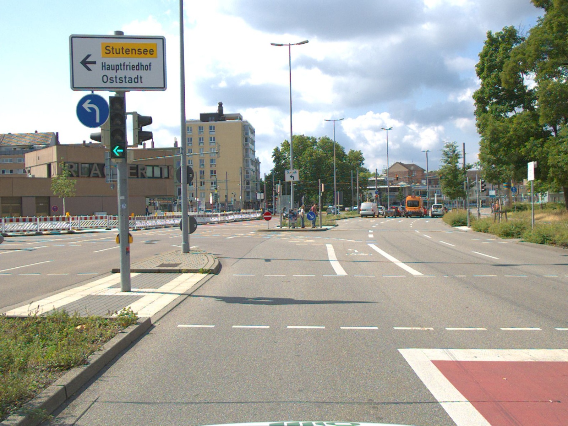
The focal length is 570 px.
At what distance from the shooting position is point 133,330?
680 centimetres

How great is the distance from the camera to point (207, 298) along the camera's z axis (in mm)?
10130

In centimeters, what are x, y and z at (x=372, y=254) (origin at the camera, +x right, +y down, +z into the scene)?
(300, 134, 1944)

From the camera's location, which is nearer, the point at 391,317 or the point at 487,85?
the point at 391,317

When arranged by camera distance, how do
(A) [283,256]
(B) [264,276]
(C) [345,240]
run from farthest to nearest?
(C) [345,240]
(A) [283,256]
(B) [264,276]

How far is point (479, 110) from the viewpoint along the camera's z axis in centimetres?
5364

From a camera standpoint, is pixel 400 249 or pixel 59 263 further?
pixel 400 249

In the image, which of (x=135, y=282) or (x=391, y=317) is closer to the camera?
(x=391, y=317)

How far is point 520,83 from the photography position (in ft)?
163

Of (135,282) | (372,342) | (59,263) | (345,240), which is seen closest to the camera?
(372,342)

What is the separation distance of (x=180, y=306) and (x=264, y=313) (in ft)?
4.94

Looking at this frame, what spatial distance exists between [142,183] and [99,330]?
56791 mm

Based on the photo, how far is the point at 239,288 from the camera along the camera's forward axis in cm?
1134

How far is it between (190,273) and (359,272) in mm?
4097

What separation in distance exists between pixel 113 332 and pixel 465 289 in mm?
6980

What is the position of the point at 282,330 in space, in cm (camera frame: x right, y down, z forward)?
(-3, 143, 729)

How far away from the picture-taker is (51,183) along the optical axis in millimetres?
54681

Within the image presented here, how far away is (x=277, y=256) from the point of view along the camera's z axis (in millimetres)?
18722

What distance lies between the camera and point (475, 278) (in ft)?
41.7

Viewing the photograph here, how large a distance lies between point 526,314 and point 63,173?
46.2 metres

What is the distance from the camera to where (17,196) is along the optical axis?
173 ft

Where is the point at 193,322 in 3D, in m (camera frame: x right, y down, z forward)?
(-1.24, 1.43, 7.88)

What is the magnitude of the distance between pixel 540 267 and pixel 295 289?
7.44 metres
